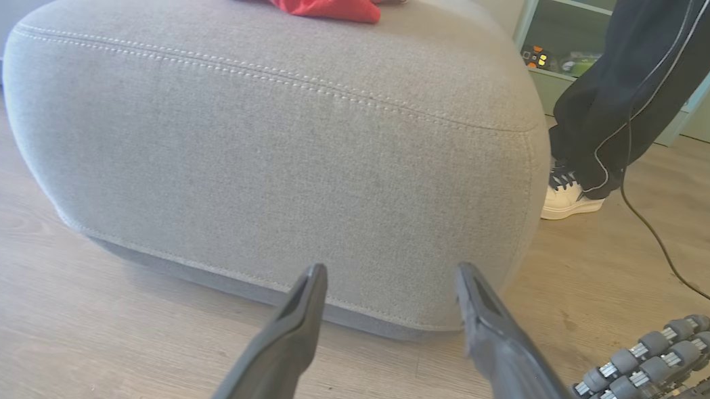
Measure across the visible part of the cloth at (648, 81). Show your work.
True size ≈ 19.5 cm
Edge pixels: (605, 49), (681, 106)
Apparent size = √((681 - 605)² + (106 - 49)²) = 95 px
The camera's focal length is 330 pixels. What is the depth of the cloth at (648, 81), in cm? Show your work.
Depth = focal length × true size / apparent size = 330 × 19.5 / 95 = 67.7 cm
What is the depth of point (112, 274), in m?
0.478
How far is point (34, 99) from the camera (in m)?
0.289
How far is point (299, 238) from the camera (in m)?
0.316
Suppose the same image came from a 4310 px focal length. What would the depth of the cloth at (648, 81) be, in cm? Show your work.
Depth = focal length × true size / apparent size = 4310 × 19.5 / 95 = 884.7 cm
